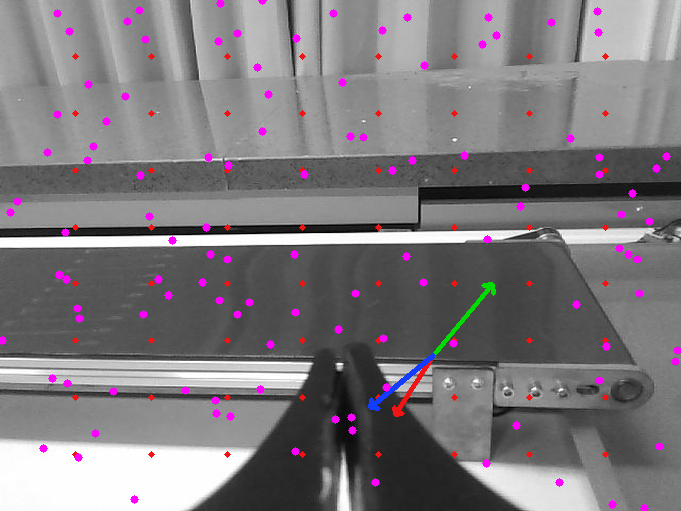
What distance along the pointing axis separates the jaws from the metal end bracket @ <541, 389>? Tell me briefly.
That'd be 143 millimeters.

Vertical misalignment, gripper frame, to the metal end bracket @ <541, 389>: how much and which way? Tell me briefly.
Shift 106 millimeters down to line up.

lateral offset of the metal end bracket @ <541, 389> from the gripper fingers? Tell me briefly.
Estimate: 110 millimeters to the right.

